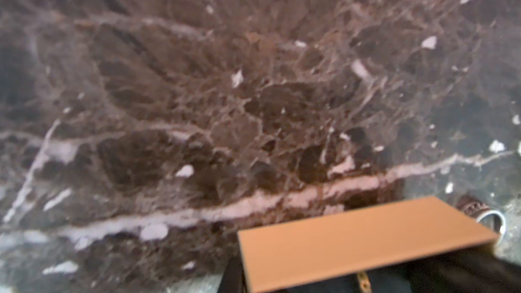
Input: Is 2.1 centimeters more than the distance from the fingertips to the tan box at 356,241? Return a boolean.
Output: False
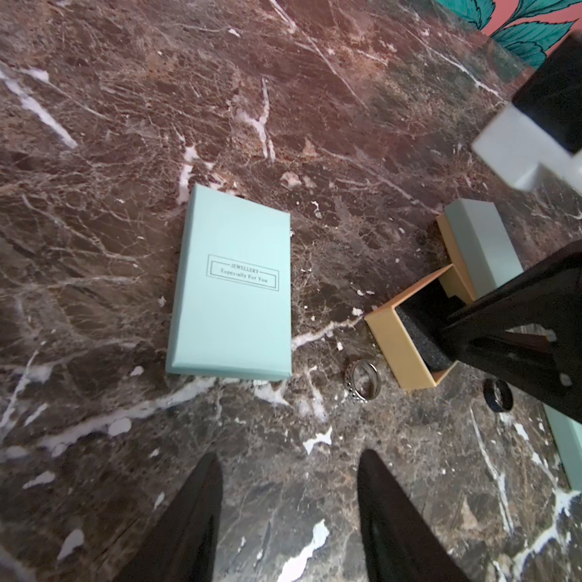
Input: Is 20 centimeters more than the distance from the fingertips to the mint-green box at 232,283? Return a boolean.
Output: True
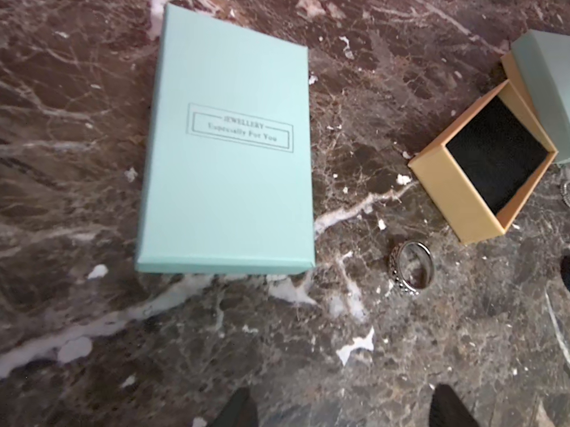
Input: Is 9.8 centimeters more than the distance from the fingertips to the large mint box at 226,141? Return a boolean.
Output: True
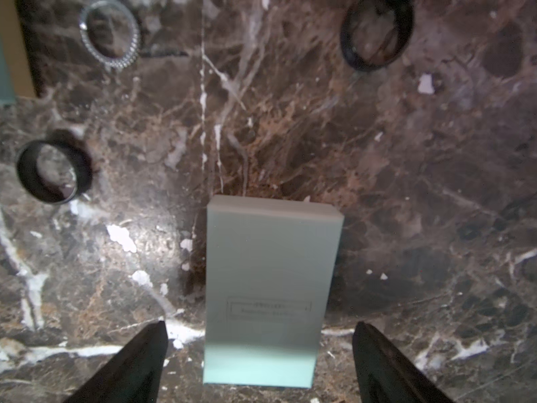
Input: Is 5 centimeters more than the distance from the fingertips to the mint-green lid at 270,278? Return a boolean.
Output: True
